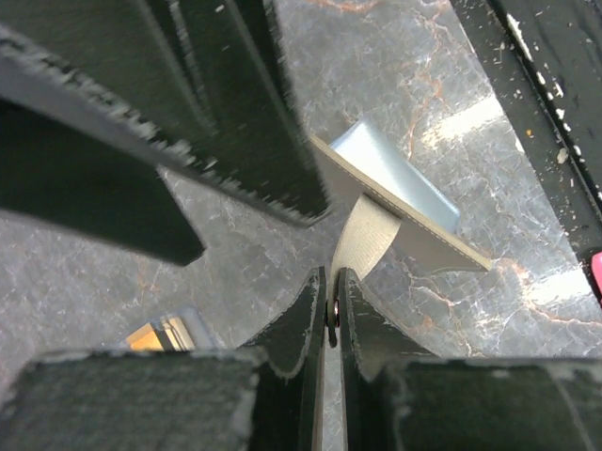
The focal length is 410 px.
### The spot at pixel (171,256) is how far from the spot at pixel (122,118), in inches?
4.1 inches

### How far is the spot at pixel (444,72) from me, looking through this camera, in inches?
13.6 inches

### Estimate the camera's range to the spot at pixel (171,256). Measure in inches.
6.8 inches

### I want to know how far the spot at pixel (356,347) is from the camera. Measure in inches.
3.1 inches

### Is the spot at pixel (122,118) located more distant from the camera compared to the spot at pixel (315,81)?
No

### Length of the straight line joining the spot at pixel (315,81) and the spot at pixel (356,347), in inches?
13.7 inches

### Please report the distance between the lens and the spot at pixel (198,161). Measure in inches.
3.5 inches

